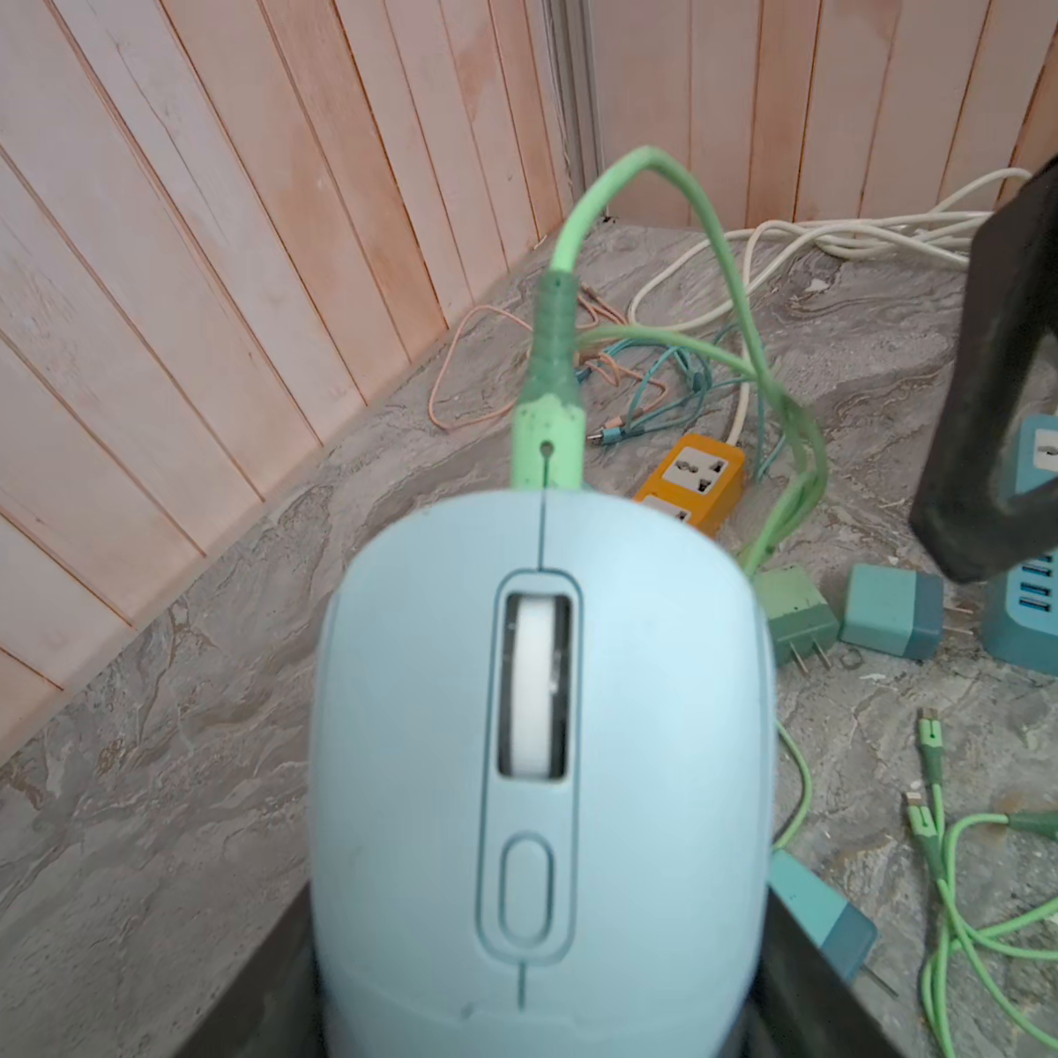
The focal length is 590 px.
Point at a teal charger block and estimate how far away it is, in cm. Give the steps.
Position in the image: (894, 600)
Endpoints: (887, 652), (902, 569)
Span in pixels = √((902 - 887)² + (652 - 569)²) = 84 px
Actual span ≈ 4.4 cm
Depth = focal length · actual span / span in pixels = 590 · 4.4 / 84 = 30.9 cm
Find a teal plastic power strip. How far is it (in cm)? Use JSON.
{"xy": [1053, 626], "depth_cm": 29.1}
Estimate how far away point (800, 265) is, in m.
0.568
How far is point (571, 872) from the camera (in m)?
0.060
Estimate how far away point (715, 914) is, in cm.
6.2
